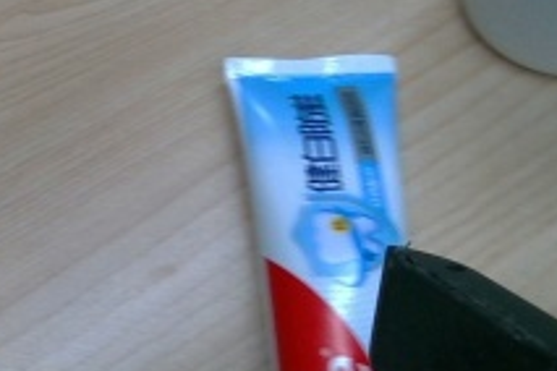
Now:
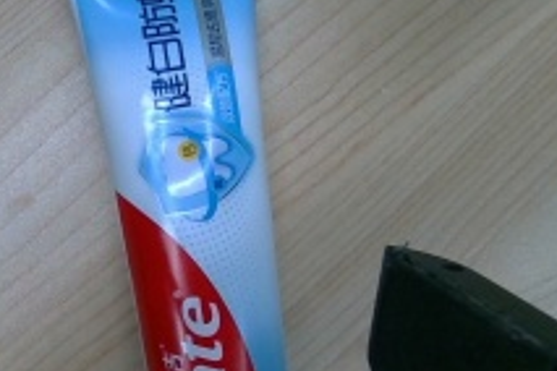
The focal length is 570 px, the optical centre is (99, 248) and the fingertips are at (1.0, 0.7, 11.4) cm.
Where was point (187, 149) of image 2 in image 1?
[339, 224]
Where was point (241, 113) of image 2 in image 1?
[388, 201]
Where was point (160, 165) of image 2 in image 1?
[312, 235]
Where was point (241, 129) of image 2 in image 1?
[389, 214]
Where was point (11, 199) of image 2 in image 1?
[155, 267]
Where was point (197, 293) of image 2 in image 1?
[346, 353]
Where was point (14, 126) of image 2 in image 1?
[167, 204]
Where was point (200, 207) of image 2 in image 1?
[350, 274]
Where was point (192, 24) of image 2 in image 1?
[343, 129]
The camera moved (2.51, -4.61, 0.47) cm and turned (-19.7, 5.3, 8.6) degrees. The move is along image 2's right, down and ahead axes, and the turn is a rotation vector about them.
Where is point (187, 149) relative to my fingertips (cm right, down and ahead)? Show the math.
In image 1: (339, 224)
Lens distortion: small
Corrected for the turn = (339, 224) rotated by (19.7, -5.3, -8.6) degrees = (275, -13)
Parallax in y = -13 − 149 = -162 px
Pixels from centre = -13 − 248 = -261 px
Depth = (focal length × move down − pixels from centre × move ahead) ÷ parallax = (570 × (-4.61) − (-261) × 0.47) ÷ (-162) = (-2627.7 − (-122.67)) ÷ (-162) = -2505.03 ÷ (-162) = 15.5 cm
Right of the camera = (x − centre x) × depth ÷ focal length = (187 − 99) × 15.5 ÷ 570 = 2.4 cm
Down from the camera = (y − centre y) × depth ÷ focal length = (149 − 248) × 15.5 ÷ 570 = -2.7 cm
From the fingertips = (right, down, depth) − fingertips = (2.4, -2.7, 15.5) − (1.0, 0.7, 11.4) = (1.4, -3.4, 4.1) cm
Between the fingers? no
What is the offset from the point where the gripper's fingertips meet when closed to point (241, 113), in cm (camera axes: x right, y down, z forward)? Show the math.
In image 1: (388, 201)
Lens distortion: small
Corrected for the turn = (388, 201) rotated by (19.7, -5.3, -8.6) degrees = (325, -47)
Parallax in y = -47 − 113 = -160 px
Pixels from centre = -47 − 248 = -295 px
Depth = (focal length × move down − pixels from centre × move ahead) ÷ parallax = (570 × (-4.61) − (-295) × 0.47) ÷ (-160) = (-2627.7 − (-138.65)) ÷ (-160) = -2489.05 ÷ (-160) = 15.6 cm
Right of the camera = (x − centre x) × depth ÷ focal length = (241 − 99) × 15.6 ÷ 570 = 3.9 cm
Down from the camera = (y − centre y) × depth ÷ focal length = (113 − 248) × 15.6 ÷ 570 = -3.7 cm
From the fingertips = (right, down, depth) − fingertips = (3.9, -3.7, 15.6) − (1.0, 0.7, 11.4) = (2.9, -4.4, 4.2) cm
Between the fingers? no
